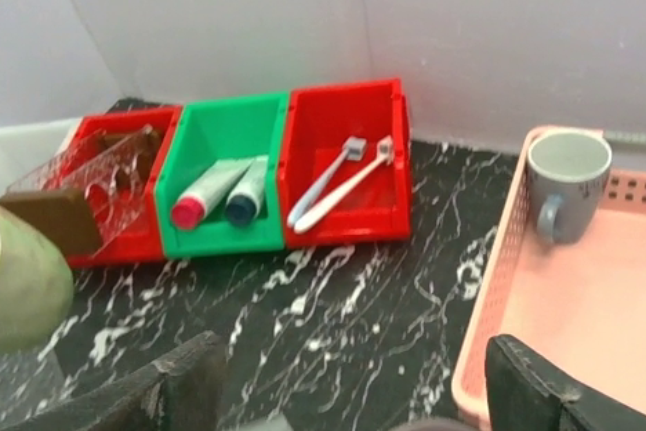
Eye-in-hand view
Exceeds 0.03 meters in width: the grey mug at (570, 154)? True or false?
true

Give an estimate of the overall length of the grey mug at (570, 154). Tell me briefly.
Around 0.100 meters, longest side.

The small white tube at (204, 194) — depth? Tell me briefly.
Looks like 0.592 meters.

